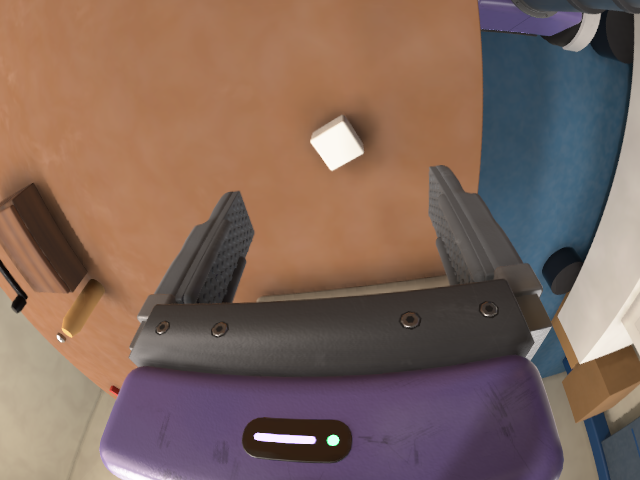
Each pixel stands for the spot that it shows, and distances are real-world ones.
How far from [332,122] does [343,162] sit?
3.2 cm

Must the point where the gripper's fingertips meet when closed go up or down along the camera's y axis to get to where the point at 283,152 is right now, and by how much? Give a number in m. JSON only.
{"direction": "up", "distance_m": 0.053}

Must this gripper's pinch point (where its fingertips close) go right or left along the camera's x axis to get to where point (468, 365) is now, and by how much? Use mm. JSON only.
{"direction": "right", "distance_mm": 20}

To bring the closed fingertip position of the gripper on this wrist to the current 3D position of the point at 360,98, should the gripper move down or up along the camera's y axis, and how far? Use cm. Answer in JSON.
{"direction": "up", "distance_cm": 8.8}

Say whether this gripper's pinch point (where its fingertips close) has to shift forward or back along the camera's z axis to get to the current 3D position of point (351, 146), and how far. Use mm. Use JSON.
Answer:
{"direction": "forward", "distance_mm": 62}

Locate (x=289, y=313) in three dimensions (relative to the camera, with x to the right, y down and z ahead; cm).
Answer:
(-0.7, 1.7, 6.7)

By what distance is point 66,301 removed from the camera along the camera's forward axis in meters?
0.43

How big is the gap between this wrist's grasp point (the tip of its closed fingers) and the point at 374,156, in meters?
0.11

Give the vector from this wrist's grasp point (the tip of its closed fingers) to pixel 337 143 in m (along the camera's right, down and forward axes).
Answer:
(0.005, -0.051, 0.061)

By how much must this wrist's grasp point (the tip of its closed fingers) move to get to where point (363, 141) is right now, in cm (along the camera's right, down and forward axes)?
(2.7, -5.9, 8.1)

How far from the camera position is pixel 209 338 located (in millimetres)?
65

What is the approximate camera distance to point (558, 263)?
50.96 inches

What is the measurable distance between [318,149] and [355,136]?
1.15 inches

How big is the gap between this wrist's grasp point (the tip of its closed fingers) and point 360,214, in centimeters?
12.7

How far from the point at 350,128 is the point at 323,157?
3.0 centimetres

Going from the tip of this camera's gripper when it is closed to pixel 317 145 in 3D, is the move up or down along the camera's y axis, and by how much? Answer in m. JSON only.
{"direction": "up", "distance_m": 0.050}

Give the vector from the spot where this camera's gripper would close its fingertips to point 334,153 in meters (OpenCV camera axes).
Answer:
(0.003, -0.044, 0.066)

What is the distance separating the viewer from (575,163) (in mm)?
1027

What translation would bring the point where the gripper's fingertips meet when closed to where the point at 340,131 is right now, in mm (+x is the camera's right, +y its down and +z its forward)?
(7, -58, 56)

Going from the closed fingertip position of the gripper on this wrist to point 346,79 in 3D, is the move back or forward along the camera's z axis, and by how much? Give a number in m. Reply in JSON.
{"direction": "forward", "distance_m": 0.051}
